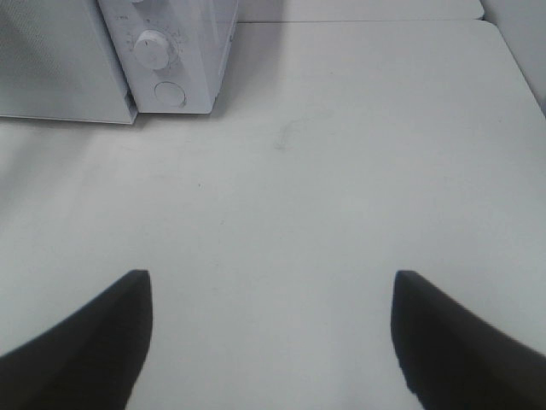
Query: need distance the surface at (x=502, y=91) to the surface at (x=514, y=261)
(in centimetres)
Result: 26.5cm
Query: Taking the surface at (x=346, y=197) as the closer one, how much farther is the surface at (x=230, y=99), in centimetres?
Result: 11.8cm
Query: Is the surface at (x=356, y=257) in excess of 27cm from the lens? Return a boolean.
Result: true
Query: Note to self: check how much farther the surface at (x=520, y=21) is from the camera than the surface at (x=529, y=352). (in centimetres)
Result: 51.5cm
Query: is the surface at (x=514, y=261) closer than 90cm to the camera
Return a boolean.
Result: true
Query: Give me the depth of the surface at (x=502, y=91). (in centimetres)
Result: 55.5cm
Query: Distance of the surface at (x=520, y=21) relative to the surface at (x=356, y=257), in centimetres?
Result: 44.0cm
